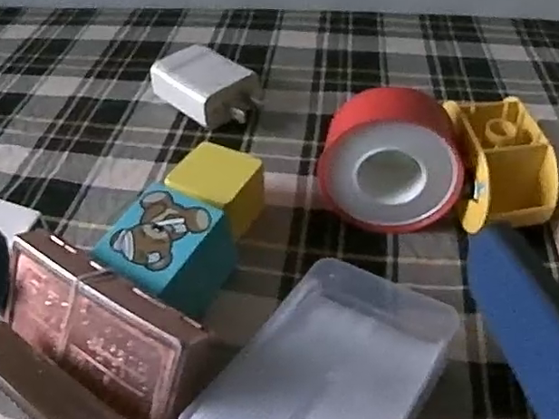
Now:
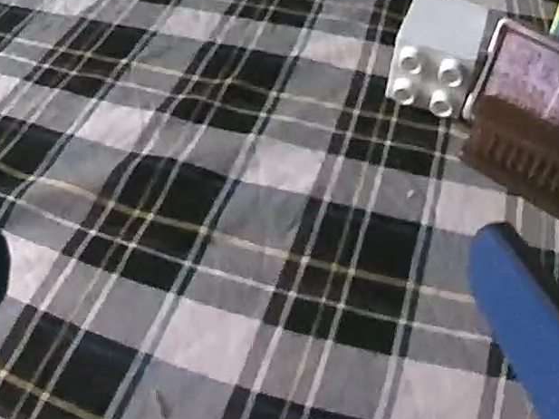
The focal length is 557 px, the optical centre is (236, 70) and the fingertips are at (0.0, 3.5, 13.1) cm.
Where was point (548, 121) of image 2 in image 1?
[55, 356]
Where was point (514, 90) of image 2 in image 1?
[20, 319]
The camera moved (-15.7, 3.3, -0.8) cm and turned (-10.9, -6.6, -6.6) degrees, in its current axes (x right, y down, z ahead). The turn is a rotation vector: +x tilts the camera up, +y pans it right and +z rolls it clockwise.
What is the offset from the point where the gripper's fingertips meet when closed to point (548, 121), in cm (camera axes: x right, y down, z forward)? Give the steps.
Match in image 1: (55, 356)
Lens distortion: too large to triangulate
Depth by eye ≈ 18.2 cm
Right of the camera ≈ 11.5 cm
Down from the camera ≈ 1.9 cm
Offset = (right, down, depth) - fingertips = (11.5, 1.9, 18.2) - (0.0, 3.5, 13.1) = (11.5, -1.6, 5.1) cm
Would the fingertips close on that exact spot? no
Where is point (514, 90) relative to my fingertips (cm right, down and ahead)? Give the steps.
Match in image 1: (20, 319)
Lens distortion: too large to triangulate
Depth by eye ≈ 18.9 cm
Right of the camera ≈ 10.3 cm
Down from the camera ≈ 0.7 cm
Offset = (right, down, depth) - fingertips = (10.3, 0.7, 18.9) - (0.0, 3.5, 13.1) = (10.3, -2.8, 5.8) cm
Would the fingertips close on that exact spot? no
